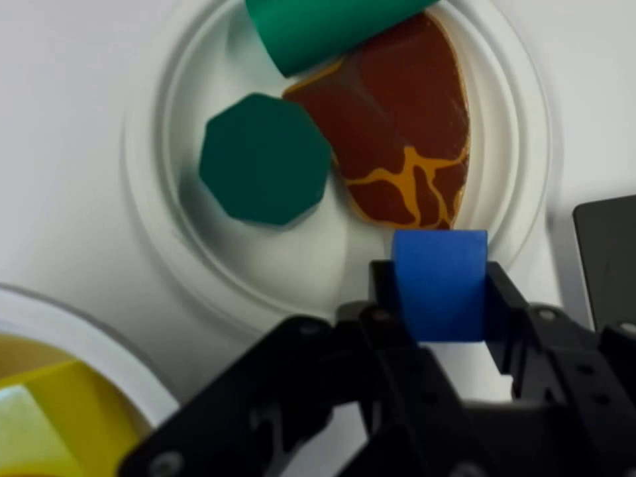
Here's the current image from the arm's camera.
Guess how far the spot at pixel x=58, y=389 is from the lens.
134 mm
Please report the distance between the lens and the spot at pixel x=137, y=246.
184 mm
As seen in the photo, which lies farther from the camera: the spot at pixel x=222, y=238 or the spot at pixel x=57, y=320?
the spot at pixel x=222, y=238
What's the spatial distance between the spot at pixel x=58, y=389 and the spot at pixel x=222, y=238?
68 mm
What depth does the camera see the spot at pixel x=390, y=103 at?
172 mm
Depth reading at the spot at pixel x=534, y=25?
190 mm
